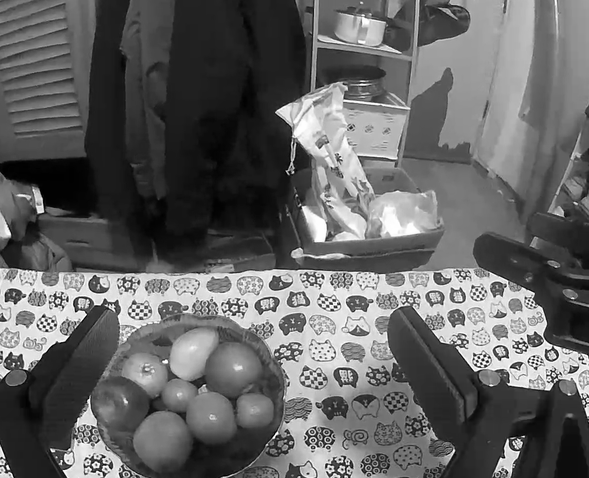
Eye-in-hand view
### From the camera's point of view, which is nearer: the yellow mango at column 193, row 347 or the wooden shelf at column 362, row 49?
The yellow mango

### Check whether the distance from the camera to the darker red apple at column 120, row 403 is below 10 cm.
No

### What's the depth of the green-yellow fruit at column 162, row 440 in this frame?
28.7 cm

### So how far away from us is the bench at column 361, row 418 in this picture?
37.9 cm

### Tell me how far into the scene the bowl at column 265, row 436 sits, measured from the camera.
32.1 cm

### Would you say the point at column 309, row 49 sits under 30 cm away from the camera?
No

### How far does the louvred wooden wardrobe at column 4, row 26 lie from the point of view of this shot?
40.9 cm

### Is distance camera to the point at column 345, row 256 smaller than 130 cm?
Yes

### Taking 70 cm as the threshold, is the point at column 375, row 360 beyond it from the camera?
No

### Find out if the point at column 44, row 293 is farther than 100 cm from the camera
No

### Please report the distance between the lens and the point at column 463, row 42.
140.1 cm

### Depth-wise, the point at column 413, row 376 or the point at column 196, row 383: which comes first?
The point at column 413, row 376

